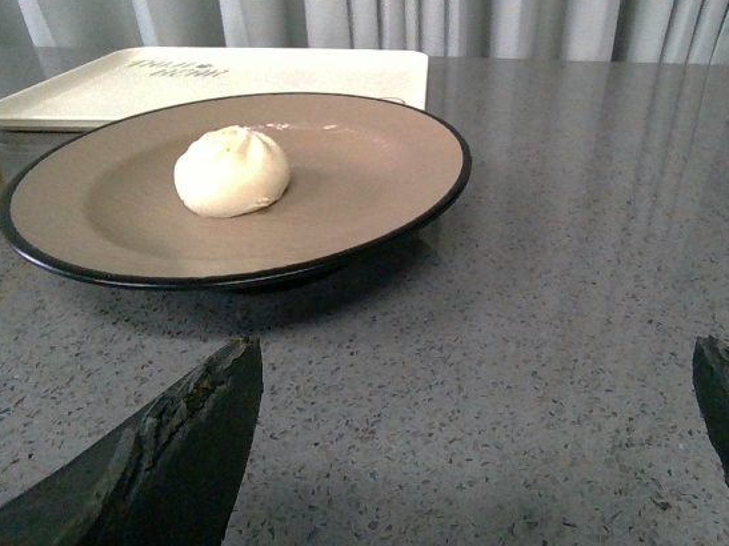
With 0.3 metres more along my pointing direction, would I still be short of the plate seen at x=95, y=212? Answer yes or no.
No.
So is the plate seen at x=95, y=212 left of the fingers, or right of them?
left
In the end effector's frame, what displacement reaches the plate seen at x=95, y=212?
Left: 0.168 metres; down: 0.050 metres; forward: 0.150 metres.
